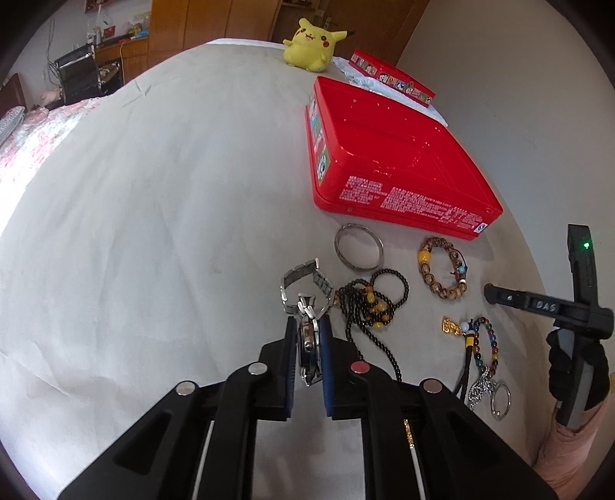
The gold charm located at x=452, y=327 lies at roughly 7.6 inches from the camera.
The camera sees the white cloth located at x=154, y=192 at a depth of 7.1 inches.
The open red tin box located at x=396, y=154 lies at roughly 13.0 inches from the camera.
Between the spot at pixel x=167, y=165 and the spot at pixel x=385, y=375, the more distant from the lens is the spot at pixel x=167, y=165.
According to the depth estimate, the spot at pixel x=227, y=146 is 9.2 inches from the camera.
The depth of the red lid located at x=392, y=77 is 20.0 inches.
